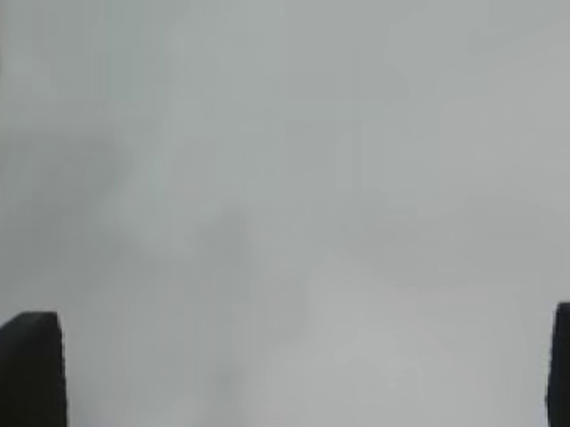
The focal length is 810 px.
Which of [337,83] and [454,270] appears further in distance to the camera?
[337,83]

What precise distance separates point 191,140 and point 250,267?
0.292 ft

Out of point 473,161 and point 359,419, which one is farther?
point 473,161

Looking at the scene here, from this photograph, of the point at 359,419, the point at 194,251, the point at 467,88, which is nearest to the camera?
the point at 359,419

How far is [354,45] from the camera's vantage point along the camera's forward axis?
473 mm

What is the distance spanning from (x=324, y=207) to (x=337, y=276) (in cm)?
4.1

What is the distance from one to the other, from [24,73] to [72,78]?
0.029m

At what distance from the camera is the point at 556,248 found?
1.261 feet

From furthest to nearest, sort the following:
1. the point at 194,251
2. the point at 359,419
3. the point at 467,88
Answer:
the point at 467,88, the point at 194,251, the point at 359,419

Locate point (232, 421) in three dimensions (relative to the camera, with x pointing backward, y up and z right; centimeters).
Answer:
(-34.2, -8.5, -2.1)

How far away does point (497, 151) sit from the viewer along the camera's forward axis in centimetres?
42.0

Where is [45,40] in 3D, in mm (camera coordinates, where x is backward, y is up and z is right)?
(-491, 105, -146)

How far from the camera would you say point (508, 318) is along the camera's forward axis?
36.5cm

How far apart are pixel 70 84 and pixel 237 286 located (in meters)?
0.171

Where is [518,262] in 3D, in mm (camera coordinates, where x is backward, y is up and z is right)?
(-381, -23, 108)

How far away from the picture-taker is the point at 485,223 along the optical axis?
15.55 inches

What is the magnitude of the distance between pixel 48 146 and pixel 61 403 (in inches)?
13.26

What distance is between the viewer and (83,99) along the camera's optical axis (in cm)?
45.9

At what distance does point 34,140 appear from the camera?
0.441m

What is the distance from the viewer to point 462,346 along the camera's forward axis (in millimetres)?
358

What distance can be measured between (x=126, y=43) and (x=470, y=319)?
262mm

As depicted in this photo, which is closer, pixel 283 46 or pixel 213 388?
pixel 213 388

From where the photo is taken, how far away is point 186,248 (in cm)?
39.5
